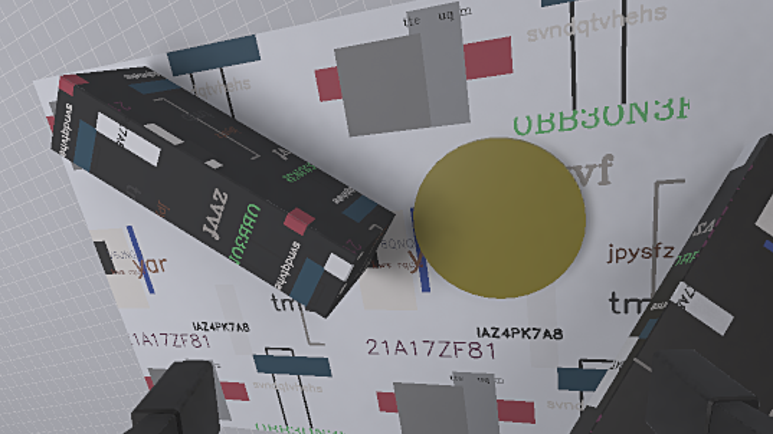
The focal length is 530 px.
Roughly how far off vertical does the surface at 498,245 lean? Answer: 90 deg
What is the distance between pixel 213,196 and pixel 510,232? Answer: 5.7 inches
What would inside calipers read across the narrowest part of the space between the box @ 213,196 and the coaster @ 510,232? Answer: 0.4 inches
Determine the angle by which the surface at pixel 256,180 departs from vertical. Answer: 0 deg
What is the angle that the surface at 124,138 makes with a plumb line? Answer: 90 deg
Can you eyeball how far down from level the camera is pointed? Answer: 64 deg
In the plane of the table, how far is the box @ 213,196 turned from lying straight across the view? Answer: 26 deg
